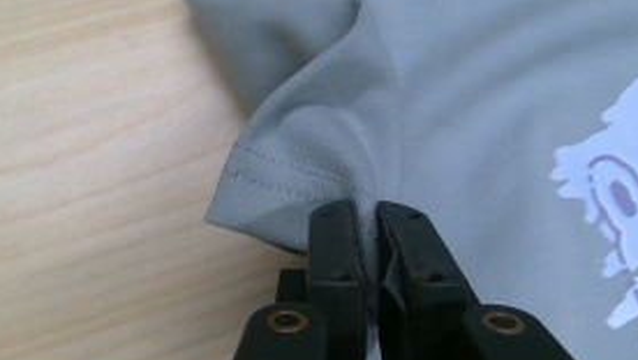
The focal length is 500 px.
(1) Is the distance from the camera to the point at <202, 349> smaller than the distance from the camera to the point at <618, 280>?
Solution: yes
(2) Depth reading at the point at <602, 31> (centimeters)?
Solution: 19.7 cm
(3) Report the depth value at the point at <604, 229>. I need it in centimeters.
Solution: 17.7 cm
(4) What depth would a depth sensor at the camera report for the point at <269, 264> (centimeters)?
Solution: 15.6 cm
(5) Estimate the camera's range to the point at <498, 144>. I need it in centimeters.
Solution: 17.7 cm
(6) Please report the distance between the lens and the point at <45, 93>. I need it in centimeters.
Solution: 15.9 cm
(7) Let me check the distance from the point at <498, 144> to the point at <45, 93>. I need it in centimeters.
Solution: 15.0 cm
